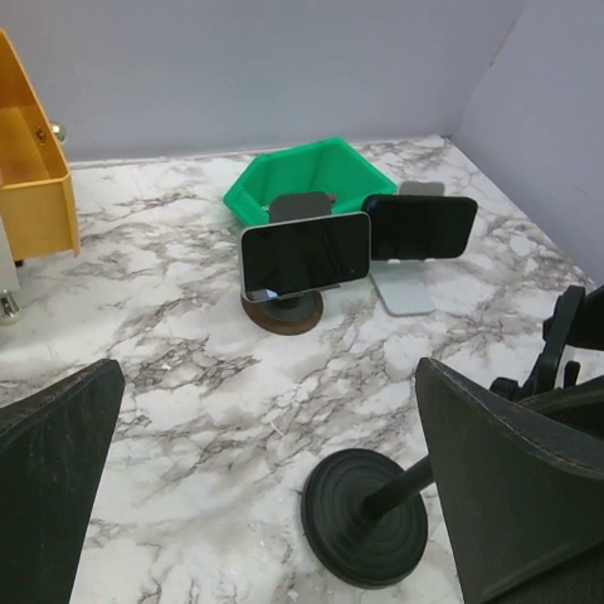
- fingertips to the phone stand at (293, 315): 0.39 metres
